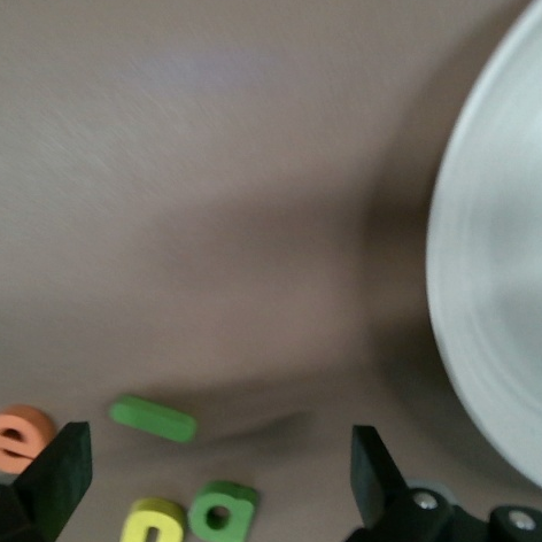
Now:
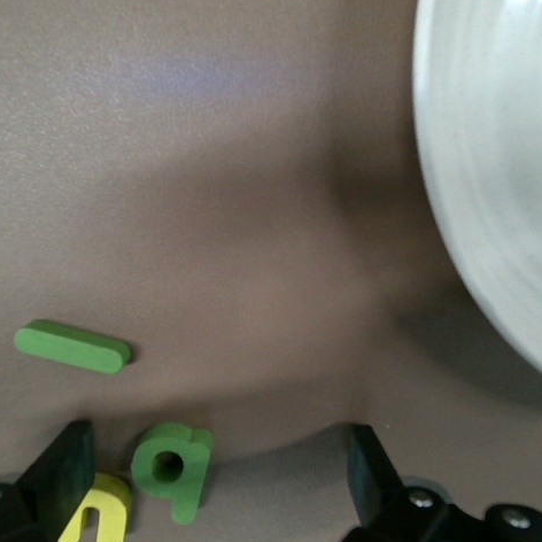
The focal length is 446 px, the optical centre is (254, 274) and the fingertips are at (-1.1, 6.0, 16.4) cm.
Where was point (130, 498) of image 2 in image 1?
[184, 530]
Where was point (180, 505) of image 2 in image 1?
out of view
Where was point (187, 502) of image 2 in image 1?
out of view
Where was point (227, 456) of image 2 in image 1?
[267, 513]
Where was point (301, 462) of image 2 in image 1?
[324, 519]
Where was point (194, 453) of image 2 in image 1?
[240, 508]
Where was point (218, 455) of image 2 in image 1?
[260, 511]
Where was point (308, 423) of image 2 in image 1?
[333, 487]
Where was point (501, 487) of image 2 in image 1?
out of view
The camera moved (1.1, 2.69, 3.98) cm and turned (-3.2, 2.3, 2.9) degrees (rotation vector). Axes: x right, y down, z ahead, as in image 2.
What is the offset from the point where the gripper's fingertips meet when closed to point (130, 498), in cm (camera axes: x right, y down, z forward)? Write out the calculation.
Match in image 1: (184, 530)
Lens distortion: small
Without the rotation = (184, 530) rotated by (3.2, -2.3, -2.9) degrees = (180, 503)
Parallax in x = 180 - 130 = 50 px
Pixels from centre = 180 - 254 = -74 px
Depth = (focal length * move right - pixels from centre * move ahead) / parallax = (446 * 1.1 - (-74) * 3.98) / 50 = (490.6 - (-294.52)) / 50 = 785.12 / 50 = 15.7 cm
Right of the camera = (x - centre x) * depth / focal length = (130 - 254) * 15.7 / 446 = -4.4 cm
Down from the camera = (y - centre y) * depth / focal length = (498 - 274) * 15.7 / 446 = 7.9 cm
Offset = (right, down, depth) - fingertips = (-4.4, 7.9, 15.7) - (-1.1, 6.0, 16.4) = (-3.3, 1.9, -0.7) cm
If I closed now, would that point be between the fingertips? no
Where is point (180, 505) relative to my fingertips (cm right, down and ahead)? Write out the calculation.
Match in image 1: out of view, so can't triangulate
Depth by eye ≈ 14.4 cm
Right of the camera = (x - centre x) * depth / focal length = (180 - 254) * 14.4 / 446 = -2.4 cm
Down from the camera = (y - centre y) * depth / focal length = (505 - 274) * 14.4 / 446 = 7.5 cm
Offset = (right, down, depth) - fingertips = (-2.4, 7.5, 14.4) - (-1.1, 6.0, 16.4) = (-1.3, 1.5, -2.0) cm
If I closed now, would that point be between the fingertips? maybe
